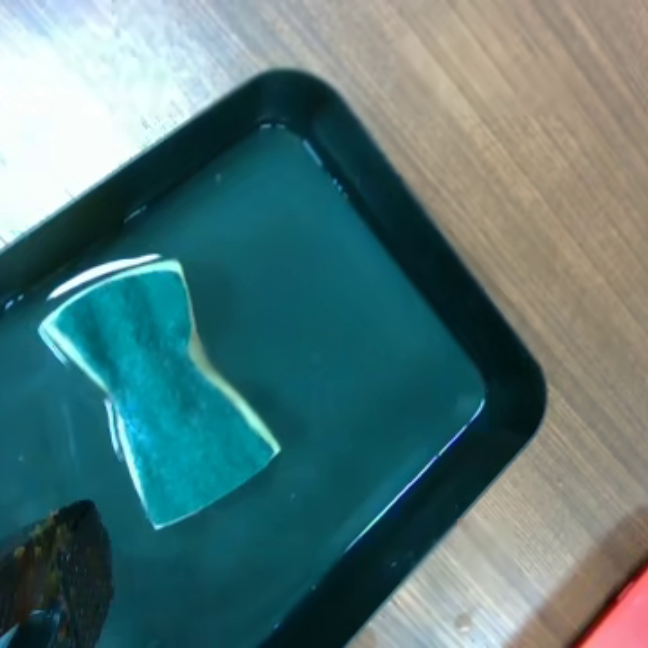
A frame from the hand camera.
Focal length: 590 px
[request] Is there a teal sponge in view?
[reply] Yes.
